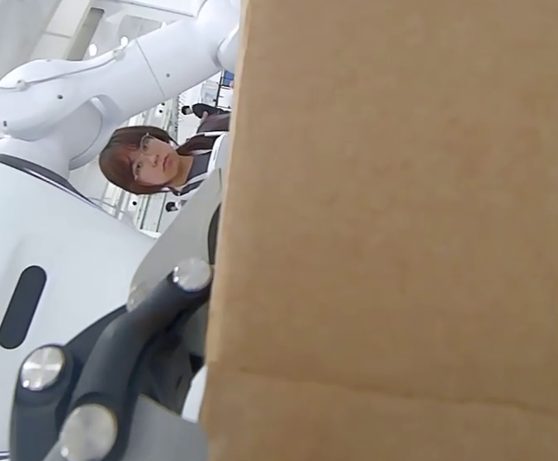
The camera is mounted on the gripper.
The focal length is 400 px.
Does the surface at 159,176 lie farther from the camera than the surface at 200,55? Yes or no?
Yes.

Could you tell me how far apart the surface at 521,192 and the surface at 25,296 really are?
15.3 inches.

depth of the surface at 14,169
14.9 inches.

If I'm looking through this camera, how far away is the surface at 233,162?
2.6 inches.

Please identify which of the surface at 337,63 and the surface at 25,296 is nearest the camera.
The surface at 337,63.

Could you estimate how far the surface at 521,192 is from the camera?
2.6 inches.

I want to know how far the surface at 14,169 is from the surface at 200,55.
10.2 inches.

